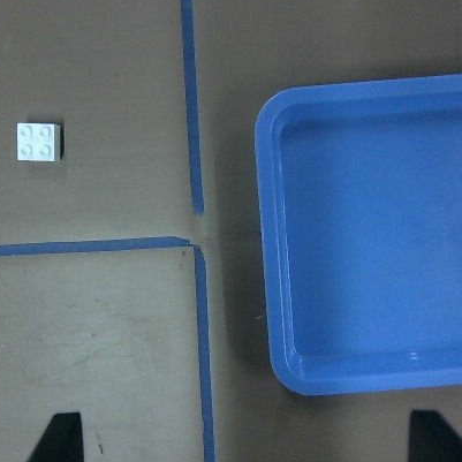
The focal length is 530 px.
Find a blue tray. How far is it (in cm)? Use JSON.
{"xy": [417, 195], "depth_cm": 48.0}
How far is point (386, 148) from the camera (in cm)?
47.6
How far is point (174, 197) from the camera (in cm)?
48.2
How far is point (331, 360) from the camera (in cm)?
49.3
